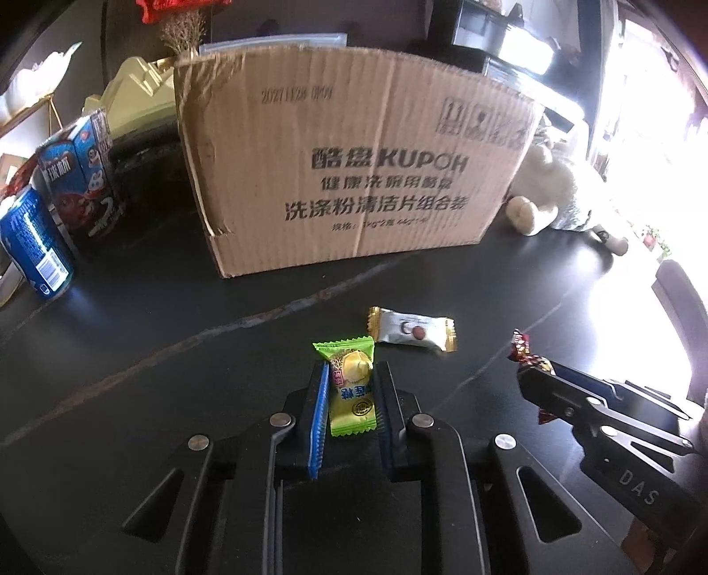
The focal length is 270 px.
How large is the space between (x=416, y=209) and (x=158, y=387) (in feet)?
0.688

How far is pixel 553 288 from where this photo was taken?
22.2cm

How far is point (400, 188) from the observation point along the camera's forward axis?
16.1cm

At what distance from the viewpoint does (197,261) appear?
0.194 m

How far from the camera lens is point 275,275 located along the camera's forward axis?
19.3 centimetres

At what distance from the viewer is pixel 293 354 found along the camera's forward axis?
0.519 feet

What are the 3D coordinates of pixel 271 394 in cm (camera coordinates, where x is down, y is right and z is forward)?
(5.3, -4.5, 14.2)

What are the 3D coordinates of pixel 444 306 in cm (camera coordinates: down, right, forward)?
(0.4, 6.9, 19.2)

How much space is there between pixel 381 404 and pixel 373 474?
6.3 cm

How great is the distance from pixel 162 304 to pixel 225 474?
0.153 m

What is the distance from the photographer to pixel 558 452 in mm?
126

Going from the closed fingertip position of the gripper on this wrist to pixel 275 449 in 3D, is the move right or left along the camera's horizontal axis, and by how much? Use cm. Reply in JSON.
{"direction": "left", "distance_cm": 2.1}

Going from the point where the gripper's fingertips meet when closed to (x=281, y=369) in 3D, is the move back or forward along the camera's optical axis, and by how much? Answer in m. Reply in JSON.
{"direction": "forward", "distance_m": 0.022}

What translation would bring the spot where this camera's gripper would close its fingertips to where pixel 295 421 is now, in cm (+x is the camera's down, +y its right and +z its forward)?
(0.5, -1.8, -5.0)

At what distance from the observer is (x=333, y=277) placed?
197mm

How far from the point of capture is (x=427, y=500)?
0.172 ft

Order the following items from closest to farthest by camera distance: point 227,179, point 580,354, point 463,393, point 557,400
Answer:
point 557,400 → point 227,179 → point 463,393 → point 580,354

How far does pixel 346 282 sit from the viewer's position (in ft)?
0.642

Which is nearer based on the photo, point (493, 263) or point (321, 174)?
point (321, 174)

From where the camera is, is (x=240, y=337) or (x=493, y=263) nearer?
(x=240, y=337)

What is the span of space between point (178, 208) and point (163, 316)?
14.0 centimetres

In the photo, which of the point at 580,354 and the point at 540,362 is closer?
the point at 540,362

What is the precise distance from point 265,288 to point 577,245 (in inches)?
16.30

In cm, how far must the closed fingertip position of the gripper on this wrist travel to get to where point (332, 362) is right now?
1.6

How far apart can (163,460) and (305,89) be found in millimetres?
205

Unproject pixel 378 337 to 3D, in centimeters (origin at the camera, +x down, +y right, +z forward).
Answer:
(2.3, 1.7, 16.7)

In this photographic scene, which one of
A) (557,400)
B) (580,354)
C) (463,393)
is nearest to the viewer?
(557,400)
